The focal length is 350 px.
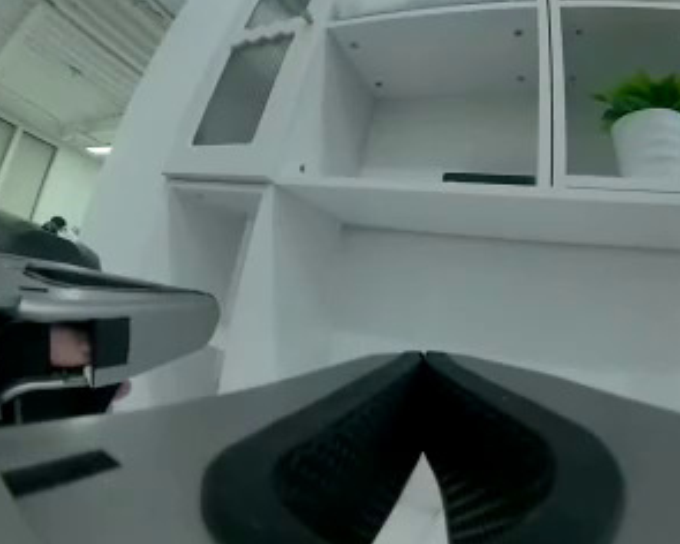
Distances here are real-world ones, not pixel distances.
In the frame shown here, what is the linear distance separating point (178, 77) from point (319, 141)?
3.321 feet

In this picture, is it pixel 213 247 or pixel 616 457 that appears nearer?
pixel 616 457

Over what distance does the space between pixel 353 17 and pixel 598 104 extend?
50.4cm

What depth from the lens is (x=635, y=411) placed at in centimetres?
6.2

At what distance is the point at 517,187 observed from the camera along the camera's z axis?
0.349 meters

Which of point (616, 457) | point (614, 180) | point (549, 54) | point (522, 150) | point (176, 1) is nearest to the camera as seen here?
point (616, 457)

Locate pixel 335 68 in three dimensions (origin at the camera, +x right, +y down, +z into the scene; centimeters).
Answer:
(-2.4, -38.0, 59.2)

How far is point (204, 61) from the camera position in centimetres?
115.5

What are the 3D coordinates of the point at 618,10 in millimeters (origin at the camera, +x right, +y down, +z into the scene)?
(386, -364, 297)

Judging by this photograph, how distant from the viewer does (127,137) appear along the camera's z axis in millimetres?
1320

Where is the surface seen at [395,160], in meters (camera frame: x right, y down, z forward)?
(0.110, -0.230, 0.690)

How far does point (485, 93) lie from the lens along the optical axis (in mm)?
603

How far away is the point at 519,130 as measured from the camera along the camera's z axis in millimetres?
567

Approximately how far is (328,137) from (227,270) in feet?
1.290

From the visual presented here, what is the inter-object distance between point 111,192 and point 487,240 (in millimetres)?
1368

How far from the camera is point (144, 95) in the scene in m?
1.347

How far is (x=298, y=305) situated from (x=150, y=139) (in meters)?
1.005

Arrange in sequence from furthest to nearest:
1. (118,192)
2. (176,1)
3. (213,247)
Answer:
(176,1)
(118,192)
(213,247)

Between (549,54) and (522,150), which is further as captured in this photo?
(522,150)

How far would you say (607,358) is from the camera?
1.501 feet

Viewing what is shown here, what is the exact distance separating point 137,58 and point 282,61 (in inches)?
113.18

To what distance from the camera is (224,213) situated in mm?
783

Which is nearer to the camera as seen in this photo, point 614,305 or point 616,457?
point 616,457
